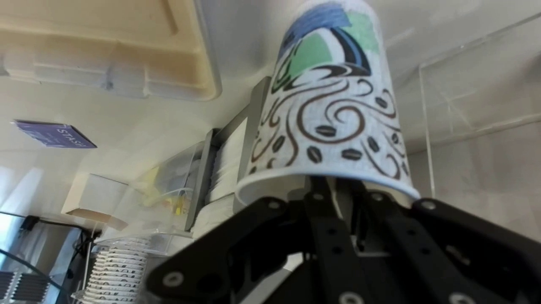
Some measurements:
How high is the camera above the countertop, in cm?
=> 15.6
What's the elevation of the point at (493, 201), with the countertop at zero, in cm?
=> 6.4
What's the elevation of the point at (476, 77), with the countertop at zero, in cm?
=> 0.0
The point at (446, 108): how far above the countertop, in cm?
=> 0.0
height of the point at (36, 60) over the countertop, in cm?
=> 2.2
